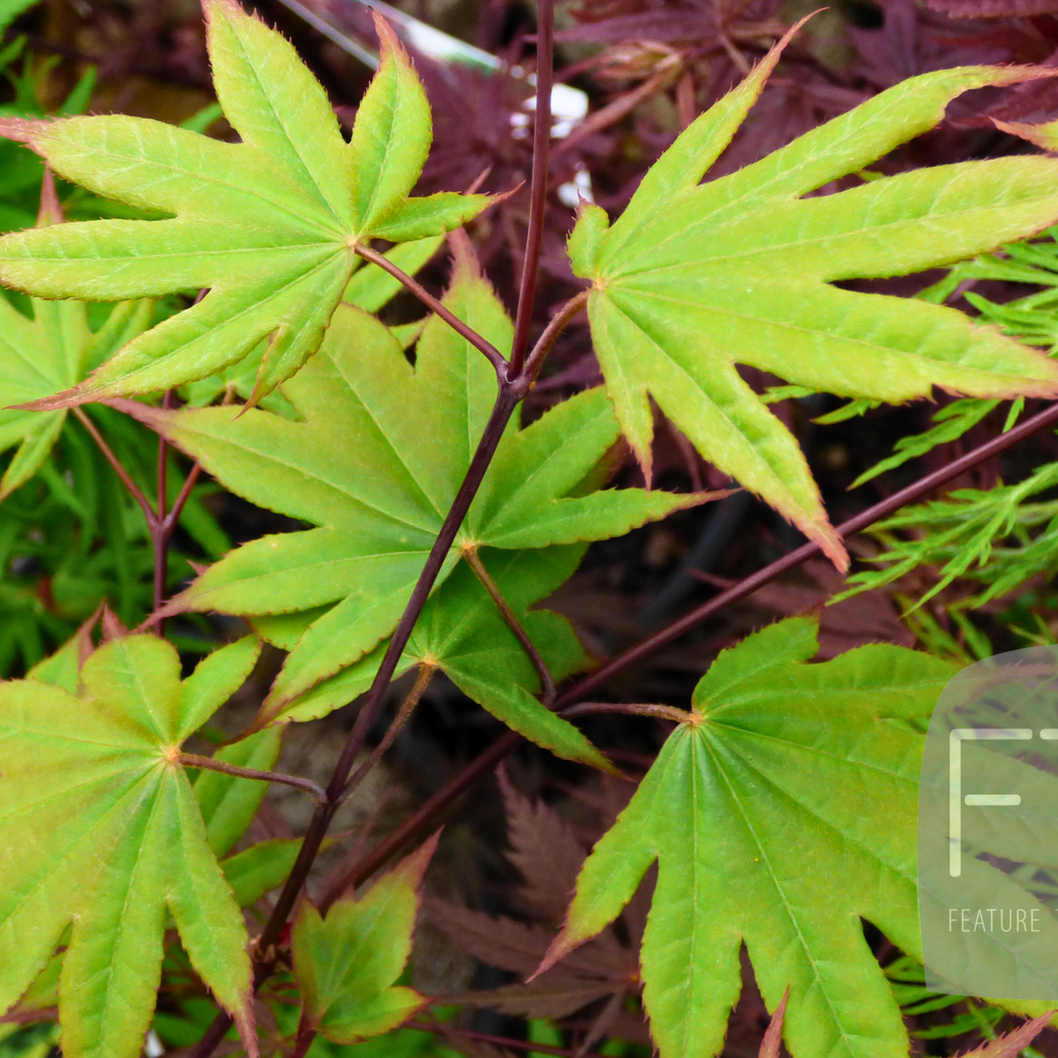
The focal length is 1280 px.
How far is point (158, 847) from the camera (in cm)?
18.8
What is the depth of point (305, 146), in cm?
17.5
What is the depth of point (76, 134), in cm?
16.7
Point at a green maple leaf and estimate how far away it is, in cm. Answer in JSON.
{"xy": [787, 265], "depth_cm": 16.1}
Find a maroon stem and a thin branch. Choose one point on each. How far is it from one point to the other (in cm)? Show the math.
Maroon stem: at (150, 510), depth ≈ 22.1 cm
Thin branch: at (374, 702), depth ≈ 18.3 cm
Offset in the image plane ≈ 5.4 cm
Depth offset = 22.1 - 18.3 = 3.8 cm
Straight-line distance = √(offset in the image plane² + depth offset²) = √(5.4² + 3.8²) = 6.6 cm
